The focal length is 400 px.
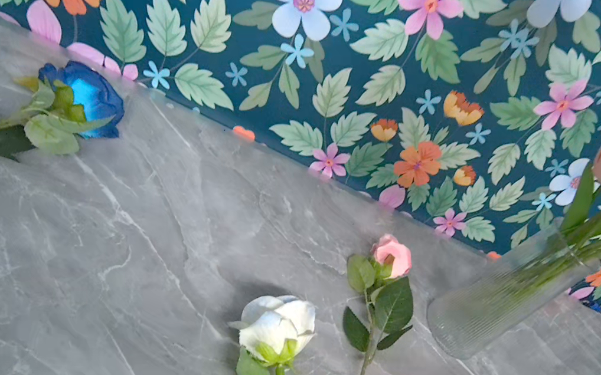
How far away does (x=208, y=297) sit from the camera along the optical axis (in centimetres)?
39.0

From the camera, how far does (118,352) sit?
1.060 feet

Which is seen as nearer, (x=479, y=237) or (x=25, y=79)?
(x=25, y=79)

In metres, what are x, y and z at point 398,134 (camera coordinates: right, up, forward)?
(0.144, 0.069, 0.573)

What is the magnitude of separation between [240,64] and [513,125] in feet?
1.249

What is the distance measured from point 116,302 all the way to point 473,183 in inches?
20.23

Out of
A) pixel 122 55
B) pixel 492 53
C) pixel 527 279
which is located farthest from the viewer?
pixel 122 55

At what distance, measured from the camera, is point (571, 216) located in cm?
36.2

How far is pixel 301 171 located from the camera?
58.4cm

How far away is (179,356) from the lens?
0.340 meters

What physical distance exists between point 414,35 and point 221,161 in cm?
27.6

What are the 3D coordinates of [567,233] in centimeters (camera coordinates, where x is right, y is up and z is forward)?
(27.3, -4.4, 37.0)

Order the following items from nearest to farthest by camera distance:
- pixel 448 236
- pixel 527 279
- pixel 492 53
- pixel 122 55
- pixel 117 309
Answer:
pixel 117 309
pixel 527 279
pixel 492 53
pixel 122 55
pixel 448 236

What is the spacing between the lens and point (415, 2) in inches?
18.68

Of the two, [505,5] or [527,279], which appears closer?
[527,279]

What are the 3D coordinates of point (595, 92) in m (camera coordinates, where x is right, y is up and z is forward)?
(0.399, 0.120, 0.509)

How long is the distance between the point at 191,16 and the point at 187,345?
1.158 ft

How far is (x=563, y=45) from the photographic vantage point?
47.9cm

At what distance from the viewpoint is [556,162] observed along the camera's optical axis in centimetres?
57.6

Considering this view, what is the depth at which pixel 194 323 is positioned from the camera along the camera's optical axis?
36.6 cm

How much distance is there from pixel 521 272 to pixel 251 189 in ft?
1.102

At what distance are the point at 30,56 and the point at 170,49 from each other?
143 mm

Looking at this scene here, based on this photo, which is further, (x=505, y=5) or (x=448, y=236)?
(x=448, y=236)
